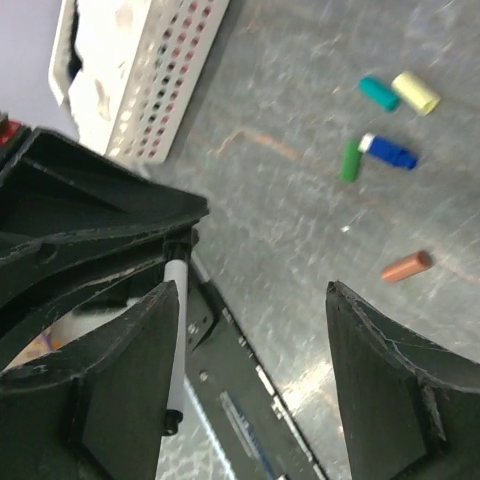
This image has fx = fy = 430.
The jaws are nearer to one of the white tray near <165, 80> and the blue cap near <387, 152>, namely the blue cap.
